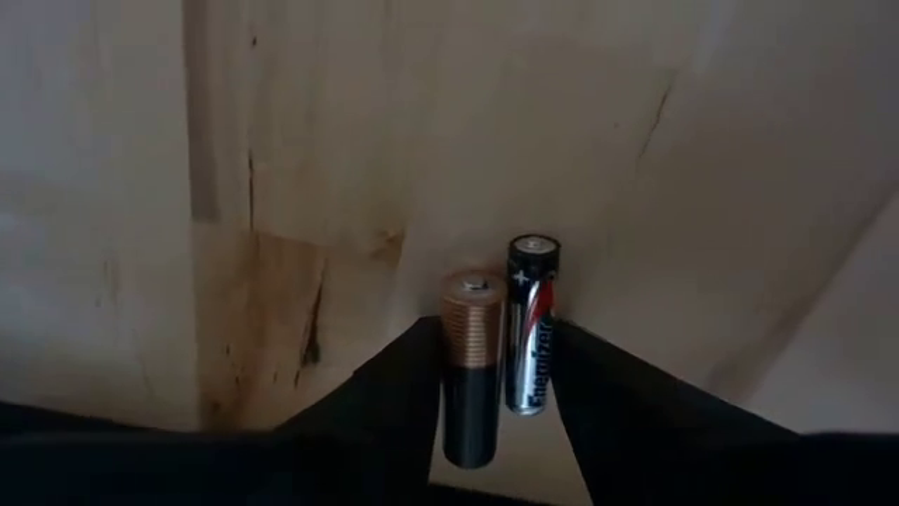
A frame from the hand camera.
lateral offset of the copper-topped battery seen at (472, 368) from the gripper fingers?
0.6 centimeters left
